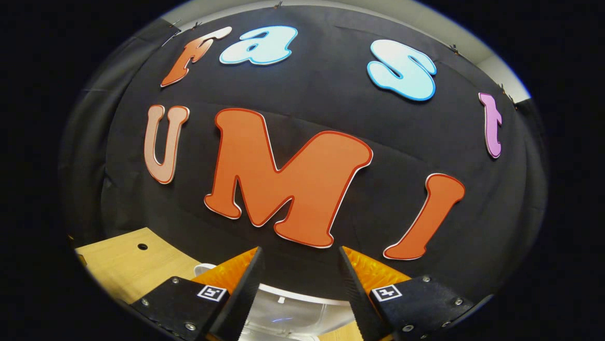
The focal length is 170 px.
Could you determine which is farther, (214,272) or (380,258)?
(380,258)

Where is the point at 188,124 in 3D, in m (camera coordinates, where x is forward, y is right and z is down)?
(0.343, -0.297, -0.142)

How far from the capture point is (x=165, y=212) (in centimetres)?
42.4

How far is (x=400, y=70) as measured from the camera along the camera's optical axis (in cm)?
25.9

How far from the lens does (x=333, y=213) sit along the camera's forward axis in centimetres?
32.1

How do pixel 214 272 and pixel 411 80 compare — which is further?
pixel 411 80

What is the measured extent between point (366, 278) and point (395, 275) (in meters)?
0.022

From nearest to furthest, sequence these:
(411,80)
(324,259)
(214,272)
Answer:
(214,272) → (411,80) → (324,259)

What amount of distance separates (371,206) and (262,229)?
0.250m

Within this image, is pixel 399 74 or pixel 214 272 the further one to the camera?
pixel 399 74

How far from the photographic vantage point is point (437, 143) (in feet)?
0.883

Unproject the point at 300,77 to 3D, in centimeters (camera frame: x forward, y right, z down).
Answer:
(29.6, -0.3, -21.9)

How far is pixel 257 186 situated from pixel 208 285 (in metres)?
0.276

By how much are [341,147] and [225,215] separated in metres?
0.321

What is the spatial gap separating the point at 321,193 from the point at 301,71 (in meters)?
0.293

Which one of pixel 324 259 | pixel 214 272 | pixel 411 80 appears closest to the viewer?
pixel 214 272

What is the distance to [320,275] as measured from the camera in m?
0.364

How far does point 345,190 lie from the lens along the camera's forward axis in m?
0.310

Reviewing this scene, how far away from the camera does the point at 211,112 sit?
1.080 feet

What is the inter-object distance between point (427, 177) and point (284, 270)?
44.5 cm

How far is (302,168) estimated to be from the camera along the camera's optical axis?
31.1cm

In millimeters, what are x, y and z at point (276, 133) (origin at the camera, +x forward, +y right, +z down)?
(313, -51, -82)

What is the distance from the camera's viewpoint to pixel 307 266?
1.190 feet
